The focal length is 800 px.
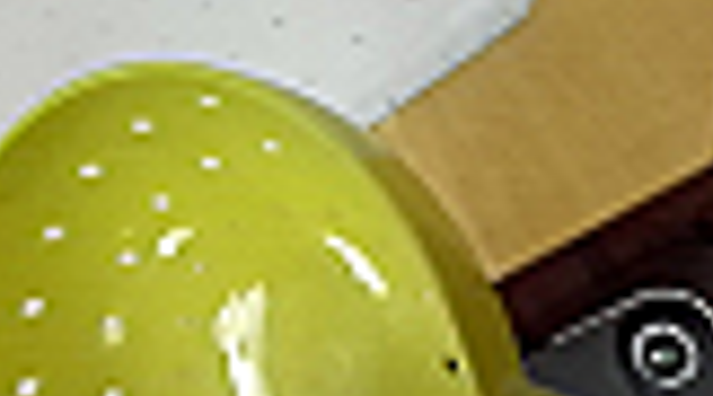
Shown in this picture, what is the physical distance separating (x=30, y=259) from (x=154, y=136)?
4.0cm

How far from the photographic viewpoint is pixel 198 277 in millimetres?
191

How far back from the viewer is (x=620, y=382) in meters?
0.736

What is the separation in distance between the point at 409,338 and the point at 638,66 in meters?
0.102

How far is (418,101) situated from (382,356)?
4.05 inches

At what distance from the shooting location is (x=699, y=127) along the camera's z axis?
0.679 feet

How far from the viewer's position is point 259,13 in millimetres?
292

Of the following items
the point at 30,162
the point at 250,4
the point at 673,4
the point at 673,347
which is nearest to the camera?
the point at 30,162

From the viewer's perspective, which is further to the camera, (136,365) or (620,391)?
(620,391)

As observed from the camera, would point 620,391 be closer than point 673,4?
No

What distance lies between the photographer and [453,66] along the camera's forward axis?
251 mm

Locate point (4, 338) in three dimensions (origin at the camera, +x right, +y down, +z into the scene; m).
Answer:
(-0.075, 0.030, 0.182)

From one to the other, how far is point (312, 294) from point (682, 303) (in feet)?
1.968

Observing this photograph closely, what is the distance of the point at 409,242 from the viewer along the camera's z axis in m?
0.138

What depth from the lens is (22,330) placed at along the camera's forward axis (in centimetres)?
18.3

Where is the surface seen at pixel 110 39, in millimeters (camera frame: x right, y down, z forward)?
(-101, -66, 334)

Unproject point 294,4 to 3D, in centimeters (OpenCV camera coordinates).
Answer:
(-2.2, -7.0, 28.3)

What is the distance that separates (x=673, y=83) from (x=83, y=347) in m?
0.162

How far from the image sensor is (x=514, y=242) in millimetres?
242

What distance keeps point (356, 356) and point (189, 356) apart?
4.0 cm

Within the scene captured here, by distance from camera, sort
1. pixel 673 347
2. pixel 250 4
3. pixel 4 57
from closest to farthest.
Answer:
pixel 250 4 → pixel 4 57 → pixel 673 347

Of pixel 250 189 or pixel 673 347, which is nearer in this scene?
pixel 250 189

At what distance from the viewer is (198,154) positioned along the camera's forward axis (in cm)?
17.4
